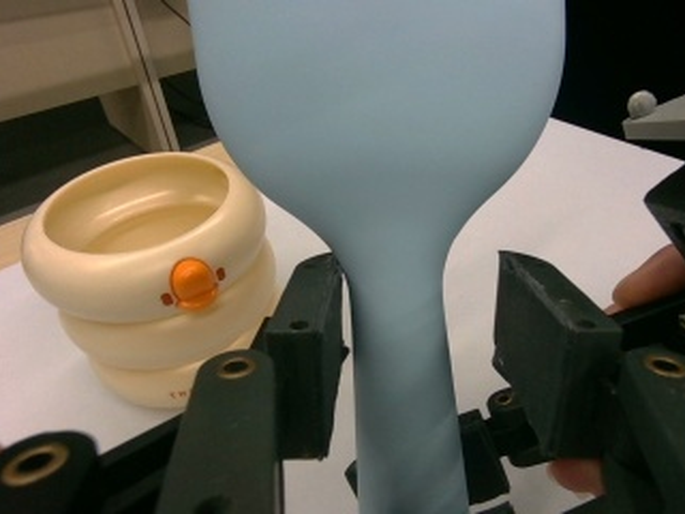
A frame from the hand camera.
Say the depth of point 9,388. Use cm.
26.7cm
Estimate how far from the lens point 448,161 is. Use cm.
7.5cm
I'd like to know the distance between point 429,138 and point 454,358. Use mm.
209mm
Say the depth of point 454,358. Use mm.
261mm
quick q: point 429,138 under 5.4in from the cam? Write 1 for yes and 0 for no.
1
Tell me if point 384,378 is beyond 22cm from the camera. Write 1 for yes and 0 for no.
0
